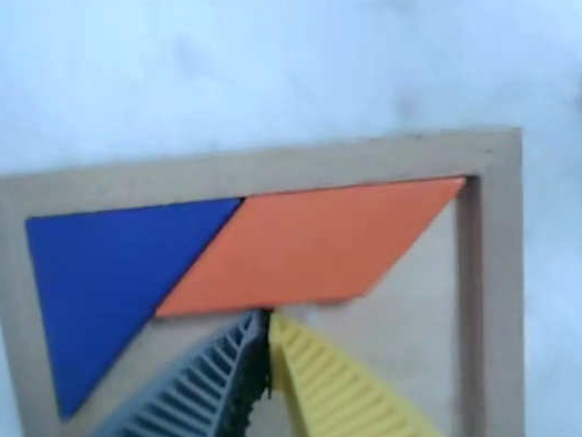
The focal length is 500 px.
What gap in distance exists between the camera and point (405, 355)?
0.402 feet

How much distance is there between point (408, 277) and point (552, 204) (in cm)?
3.8

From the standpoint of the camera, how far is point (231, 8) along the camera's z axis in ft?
0.38

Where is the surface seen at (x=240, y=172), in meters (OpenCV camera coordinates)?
(-0.011, -0.010, 0.111)

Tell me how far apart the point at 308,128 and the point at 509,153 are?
0.04 m

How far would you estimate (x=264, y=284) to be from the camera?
0.11 m

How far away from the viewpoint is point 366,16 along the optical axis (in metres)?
0.12

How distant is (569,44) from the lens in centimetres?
11.6

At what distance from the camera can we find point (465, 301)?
0.12m

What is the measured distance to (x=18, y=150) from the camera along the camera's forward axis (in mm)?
120

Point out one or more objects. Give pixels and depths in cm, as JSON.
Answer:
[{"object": "square wooden tray", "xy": [498, 305], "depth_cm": 11.6}, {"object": "orange parallelogram", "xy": [309, 243], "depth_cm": 11.2}, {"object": "big blue triangle", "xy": [100, 276], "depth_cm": 11.4}]

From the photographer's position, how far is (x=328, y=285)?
4.45 inches

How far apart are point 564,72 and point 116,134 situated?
10.5cm

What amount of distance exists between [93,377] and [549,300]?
111 mm

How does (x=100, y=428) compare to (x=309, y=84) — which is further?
(x=309, y=84)

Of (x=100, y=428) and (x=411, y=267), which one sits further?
(x=411, y=267)

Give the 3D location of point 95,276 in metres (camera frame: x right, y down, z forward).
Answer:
(-0.044, 0.013, 0.114)
